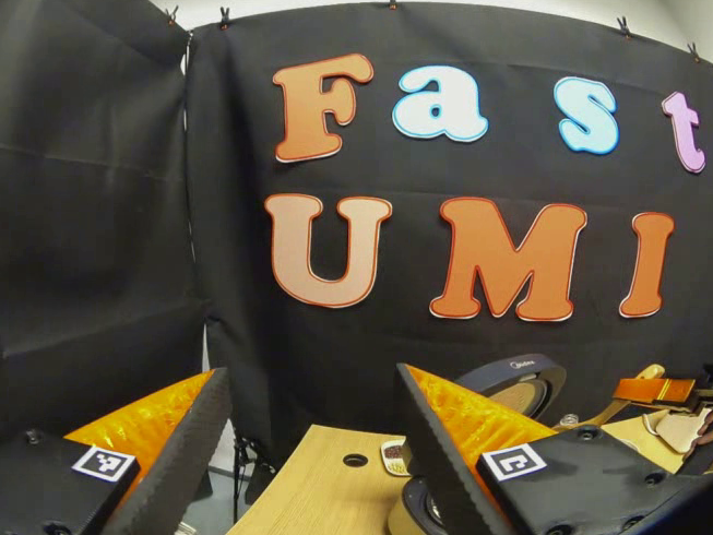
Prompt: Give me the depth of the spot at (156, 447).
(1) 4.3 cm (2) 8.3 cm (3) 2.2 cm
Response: 2

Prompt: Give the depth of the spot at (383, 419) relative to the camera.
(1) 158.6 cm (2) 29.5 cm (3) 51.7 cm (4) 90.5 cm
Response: 4

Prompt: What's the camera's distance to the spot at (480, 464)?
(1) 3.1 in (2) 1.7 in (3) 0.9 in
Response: 1

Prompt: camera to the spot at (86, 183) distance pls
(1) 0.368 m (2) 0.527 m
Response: 2

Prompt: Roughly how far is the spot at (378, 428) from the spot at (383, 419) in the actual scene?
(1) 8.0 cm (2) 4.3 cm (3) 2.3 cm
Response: 2

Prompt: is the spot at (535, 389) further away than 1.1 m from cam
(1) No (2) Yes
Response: 1

